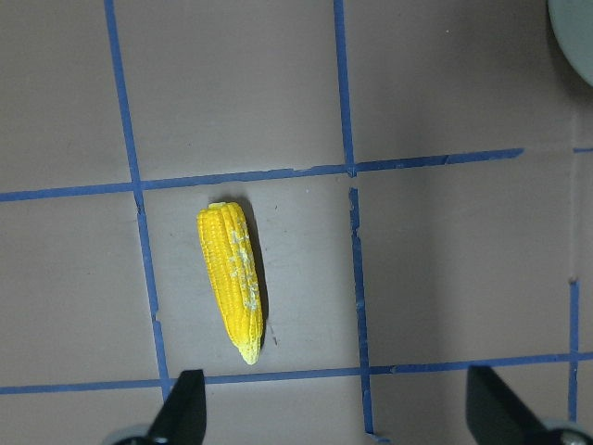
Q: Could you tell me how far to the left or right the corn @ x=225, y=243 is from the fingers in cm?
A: left by 8.7 cm
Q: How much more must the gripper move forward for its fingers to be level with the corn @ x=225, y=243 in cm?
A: roughly 27.9 cm
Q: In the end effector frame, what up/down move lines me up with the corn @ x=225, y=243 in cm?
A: up by 0.8 cm
